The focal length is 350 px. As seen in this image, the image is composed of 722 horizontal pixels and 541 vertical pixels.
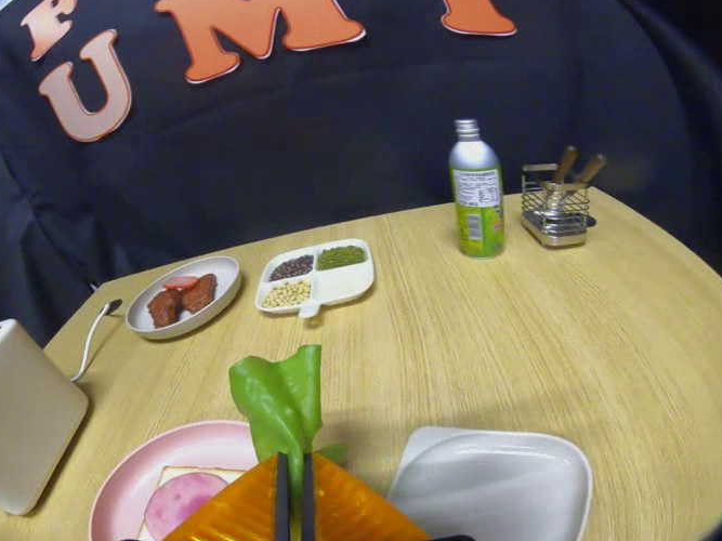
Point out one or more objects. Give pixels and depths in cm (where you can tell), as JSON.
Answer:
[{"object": "white toaster", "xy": [0, 429]}, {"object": "table", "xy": [568, 365], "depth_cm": 26.5}, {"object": "wire caddy", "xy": [554, 205]}, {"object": "white tray", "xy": [504, 493], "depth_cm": 16.7}, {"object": "green bottle", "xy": [478, 192], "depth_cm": 37.9}, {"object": "pink plate", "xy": [134, 483], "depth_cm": 19.6}]

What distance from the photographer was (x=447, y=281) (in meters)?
0.405

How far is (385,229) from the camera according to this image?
1.880 feet

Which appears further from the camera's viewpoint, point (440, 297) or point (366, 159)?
point (366, 159)

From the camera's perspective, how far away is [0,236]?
2.059 ft

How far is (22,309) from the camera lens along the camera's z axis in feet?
2.175

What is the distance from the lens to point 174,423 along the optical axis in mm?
286

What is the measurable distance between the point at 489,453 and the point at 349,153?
620 mm

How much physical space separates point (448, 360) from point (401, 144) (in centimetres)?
50.1

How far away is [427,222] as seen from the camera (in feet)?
1.854

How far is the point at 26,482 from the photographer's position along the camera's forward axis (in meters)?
0.163

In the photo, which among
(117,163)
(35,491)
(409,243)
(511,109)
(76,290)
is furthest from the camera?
(76,290)

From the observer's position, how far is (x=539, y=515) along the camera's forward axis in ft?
0.476

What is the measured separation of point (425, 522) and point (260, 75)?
30.26 inches

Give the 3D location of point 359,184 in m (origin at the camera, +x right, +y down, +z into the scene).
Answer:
(0.002, -0.198, 0.695)

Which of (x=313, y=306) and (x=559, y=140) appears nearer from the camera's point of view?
(x=313, y=306)

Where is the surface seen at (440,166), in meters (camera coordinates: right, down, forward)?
(0.159, -0.234, 0.659)

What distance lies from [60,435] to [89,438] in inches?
1.50
